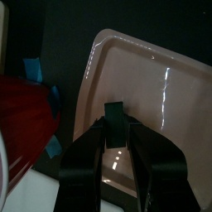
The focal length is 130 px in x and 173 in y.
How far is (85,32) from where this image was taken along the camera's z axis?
167 mm

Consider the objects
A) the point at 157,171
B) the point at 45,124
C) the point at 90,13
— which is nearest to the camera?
the point at 157,171

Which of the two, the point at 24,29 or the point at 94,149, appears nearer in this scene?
the point at 94,149

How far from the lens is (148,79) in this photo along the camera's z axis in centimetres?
16.4

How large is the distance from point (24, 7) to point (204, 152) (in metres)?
0.280

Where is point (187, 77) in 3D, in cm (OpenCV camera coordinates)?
(9.9, -2.7, 15.8)

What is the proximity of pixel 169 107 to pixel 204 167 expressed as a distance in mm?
77

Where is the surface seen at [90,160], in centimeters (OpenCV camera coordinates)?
(-0.9, 2.3, 7.3)

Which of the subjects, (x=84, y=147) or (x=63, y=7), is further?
(x=63, y=7)

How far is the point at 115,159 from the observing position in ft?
0.604

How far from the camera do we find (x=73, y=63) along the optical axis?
0.174m

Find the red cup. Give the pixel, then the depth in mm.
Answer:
(21, 107), 110 mm

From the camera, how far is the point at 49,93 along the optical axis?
16.8cm

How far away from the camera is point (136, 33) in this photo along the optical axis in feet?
0.522

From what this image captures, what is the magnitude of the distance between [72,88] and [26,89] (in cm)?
5.9

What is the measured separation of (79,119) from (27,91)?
0.067 meters

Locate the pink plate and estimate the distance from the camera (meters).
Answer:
[157, 75], 0.162 meters

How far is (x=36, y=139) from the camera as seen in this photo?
0.123 m

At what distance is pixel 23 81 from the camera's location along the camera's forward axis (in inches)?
5.49
